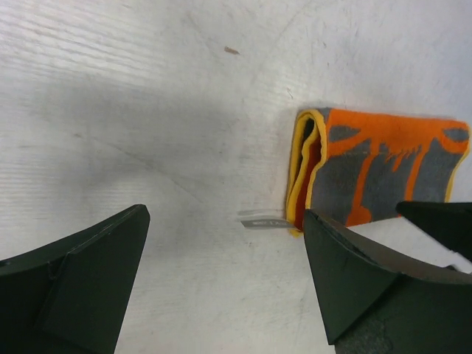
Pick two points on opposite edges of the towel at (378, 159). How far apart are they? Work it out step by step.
Real span ≈ 12.0 cm
Endpoints: (373, 221), (383, 113)
Span in the image = √((383 − 373)² + (221 − 113)²) = 108 px
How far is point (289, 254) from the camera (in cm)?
30.7
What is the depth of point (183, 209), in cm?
23.7
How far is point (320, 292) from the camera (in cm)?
12.2
